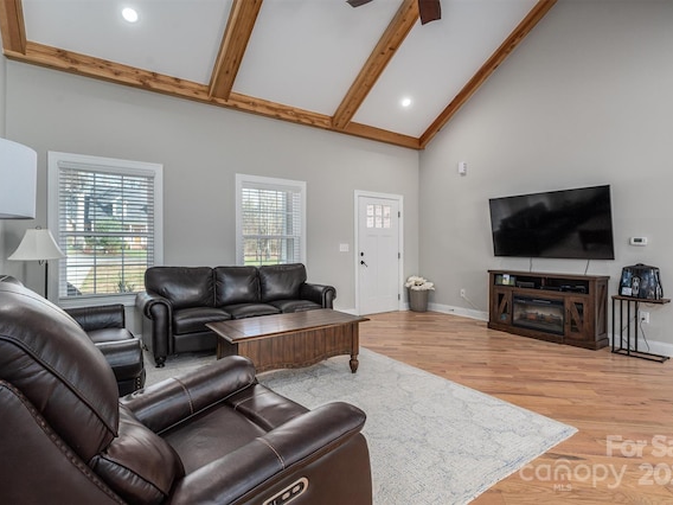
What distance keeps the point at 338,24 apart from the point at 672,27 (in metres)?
3.63

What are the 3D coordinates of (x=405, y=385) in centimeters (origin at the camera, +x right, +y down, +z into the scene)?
(58, 111, 301)

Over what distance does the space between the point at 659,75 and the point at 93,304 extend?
669cm

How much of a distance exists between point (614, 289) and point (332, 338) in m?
3.43

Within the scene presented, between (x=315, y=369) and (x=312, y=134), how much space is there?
3.62 metres

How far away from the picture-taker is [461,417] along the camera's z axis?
96.1 inches

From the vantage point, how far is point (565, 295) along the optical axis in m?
4.24

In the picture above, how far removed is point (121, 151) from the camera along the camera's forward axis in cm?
425

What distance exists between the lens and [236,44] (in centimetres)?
410

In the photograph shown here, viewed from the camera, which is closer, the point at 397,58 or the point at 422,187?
the point at 397,58

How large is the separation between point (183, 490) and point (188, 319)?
300 cm

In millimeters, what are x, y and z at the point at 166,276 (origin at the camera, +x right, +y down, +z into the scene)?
(-1890, 272, 4132)

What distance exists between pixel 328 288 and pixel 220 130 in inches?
98.8

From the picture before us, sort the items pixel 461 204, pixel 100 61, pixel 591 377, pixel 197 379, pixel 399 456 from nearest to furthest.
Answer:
pixel 197 379 → pixel 399 456 → pixel 591 377 → pixel 100 61 → pixel 461 204

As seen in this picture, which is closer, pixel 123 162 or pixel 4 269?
pixel 4 269

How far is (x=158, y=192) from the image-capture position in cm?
443

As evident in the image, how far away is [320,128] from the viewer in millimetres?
5669

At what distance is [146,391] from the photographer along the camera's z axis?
1.50 meters

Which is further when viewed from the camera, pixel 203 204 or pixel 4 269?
pixel 203 204

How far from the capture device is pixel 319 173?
5.65 m

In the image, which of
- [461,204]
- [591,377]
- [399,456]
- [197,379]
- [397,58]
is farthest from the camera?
[461,204]

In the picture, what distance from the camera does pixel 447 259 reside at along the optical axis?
245 inches

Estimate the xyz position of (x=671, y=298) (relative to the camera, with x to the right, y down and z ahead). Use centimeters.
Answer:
(357, 49, 375)
